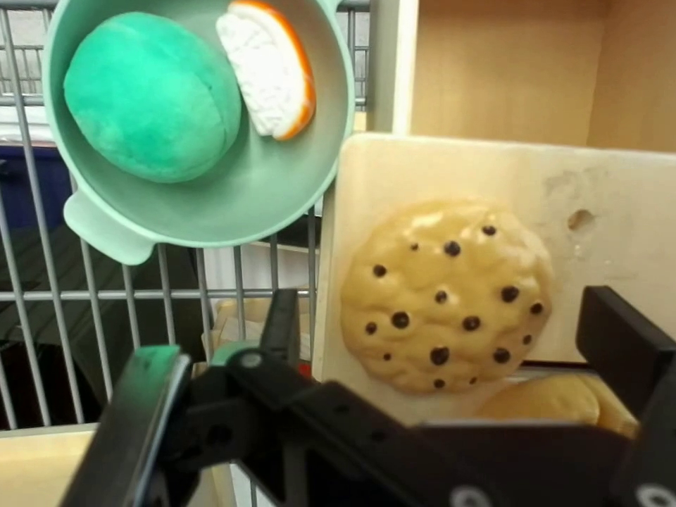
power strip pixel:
Power strip not found.
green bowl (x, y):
251,220
